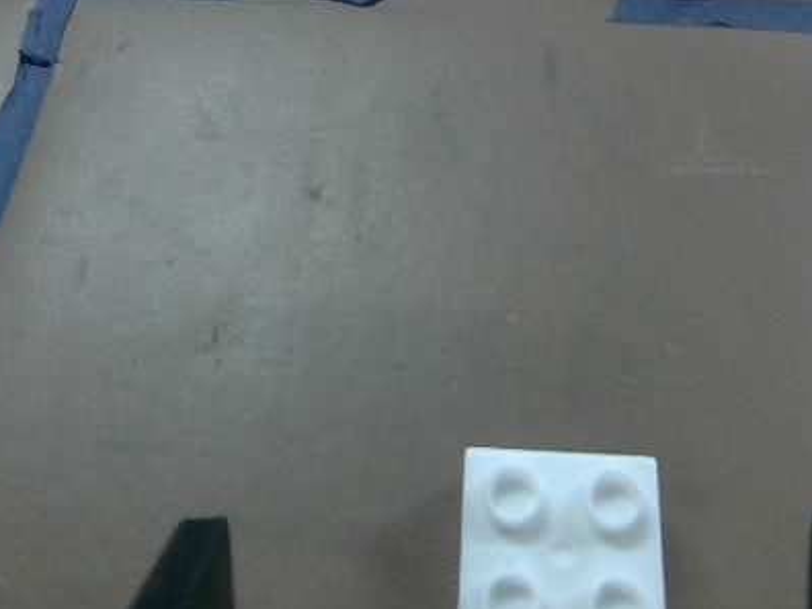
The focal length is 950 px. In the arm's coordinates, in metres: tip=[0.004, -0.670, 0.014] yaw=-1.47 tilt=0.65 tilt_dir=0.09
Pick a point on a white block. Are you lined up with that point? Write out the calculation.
White block: pixel (560, 554)
Where the gripper would land if lowered vertically: (517, 544)
Offset right in the image ≈ 0.006 m
Offset up in the image ≈ -0.004 m
Image right, in the arm's axes = (cos(yaw), sin(yaw)) = (cos(-1.47), sin(-1.47)) = (0.101, -0.995)
Image up, in the arm's axes = (-sin(yaw), cos(yaw)) = (0.995, 0.101)
Move = offset right × image right + offset up × image up = 0.006 × (0.101, -0.995) + (-0.004) × (0.995, 0.101) = (-0.003, -0.006) m
Target = tip + move = (0.004, -0.670) + (-0.003, -0.006) = (0.001, -0.676) m
Length of the move = √((-0.003)² + (-0.006)²) = 0.007 m
Lined up (within 0.02 m)? 0.007 < 0.02, so yes
